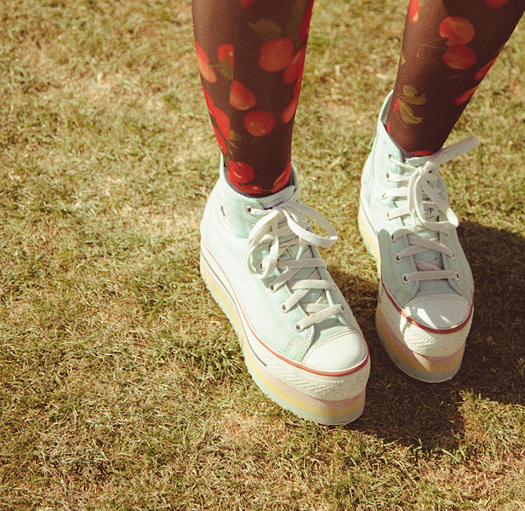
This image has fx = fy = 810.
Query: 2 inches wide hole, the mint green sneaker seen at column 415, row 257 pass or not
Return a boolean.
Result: false
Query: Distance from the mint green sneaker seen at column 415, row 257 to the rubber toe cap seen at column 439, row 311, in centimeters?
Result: 6.6 centimeters
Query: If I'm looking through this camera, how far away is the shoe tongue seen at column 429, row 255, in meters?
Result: 0.858 meters
